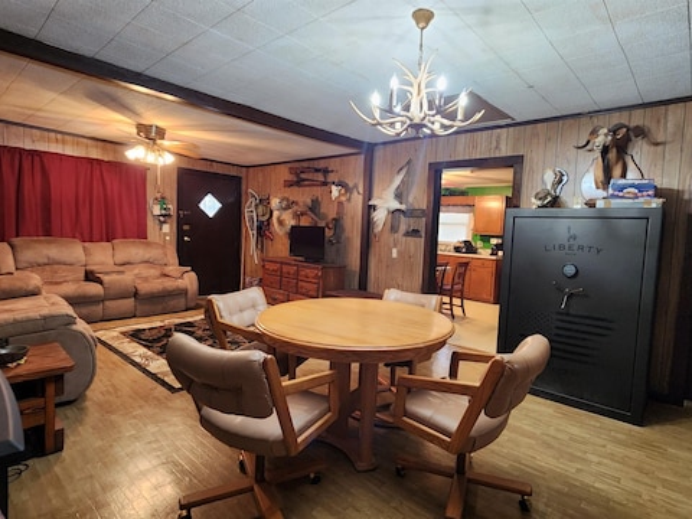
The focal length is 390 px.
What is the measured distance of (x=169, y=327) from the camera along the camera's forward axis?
4523 millimetres

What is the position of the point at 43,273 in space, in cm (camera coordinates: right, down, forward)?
(-344, 16, 479)

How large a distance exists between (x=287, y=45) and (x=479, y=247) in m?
6.32

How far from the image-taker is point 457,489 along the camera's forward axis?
1717mm

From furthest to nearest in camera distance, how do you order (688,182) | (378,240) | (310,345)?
(378,240)
(688,182)
(310,345)

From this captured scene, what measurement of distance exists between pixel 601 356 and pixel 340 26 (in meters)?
2.71

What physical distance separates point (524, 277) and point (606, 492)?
4.97 feet

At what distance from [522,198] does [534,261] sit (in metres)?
0.89

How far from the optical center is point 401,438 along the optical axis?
90.6 inches

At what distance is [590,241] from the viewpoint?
259 cm

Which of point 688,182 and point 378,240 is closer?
point 688,182

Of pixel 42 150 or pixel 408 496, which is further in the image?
pixel 42 150

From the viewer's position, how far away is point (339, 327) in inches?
79.0

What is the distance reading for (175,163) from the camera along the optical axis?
20.1 ft

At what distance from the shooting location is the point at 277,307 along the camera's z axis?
2.43 meters

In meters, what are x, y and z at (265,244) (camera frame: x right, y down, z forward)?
(-1.33, -0.26, 6.77)

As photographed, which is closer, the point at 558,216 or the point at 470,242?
the point at 558,216

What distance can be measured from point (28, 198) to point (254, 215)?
9.35ft

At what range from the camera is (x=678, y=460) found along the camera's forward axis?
2.06 metres

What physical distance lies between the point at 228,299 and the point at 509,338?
7.09 feet

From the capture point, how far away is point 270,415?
1.45m

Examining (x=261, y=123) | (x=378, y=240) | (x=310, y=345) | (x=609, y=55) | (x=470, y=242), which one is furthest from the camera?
(x=470, y=242)

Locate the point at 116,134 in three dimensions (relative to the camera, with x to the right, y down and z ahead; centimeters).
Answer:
(-284, -156, 512)
